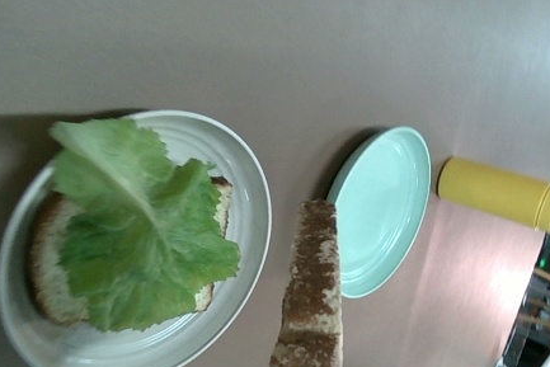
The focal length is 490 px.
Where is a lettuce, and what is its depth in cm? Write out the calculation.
Location: (136, 227)
Endpoints: (67, 228), (215, 216)
Apparent size = sqrt((215 - 67)^2 + (228 - 216)^2) = 148 px
True size ≈ 9.6 cm
Distance = focal length * true size / apparent size = 490 * 9.6 / 148 = 31.8 cm
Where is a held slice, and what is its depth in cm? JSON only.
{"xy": [308, 329], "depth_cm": 14.5}
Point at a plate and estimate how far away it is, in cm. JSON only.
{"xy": [253, 189], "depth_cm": 39.5}
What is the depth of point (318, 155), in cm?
47.5
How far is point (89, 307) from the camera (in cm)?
30.5
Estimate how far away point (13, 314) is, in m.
0.281
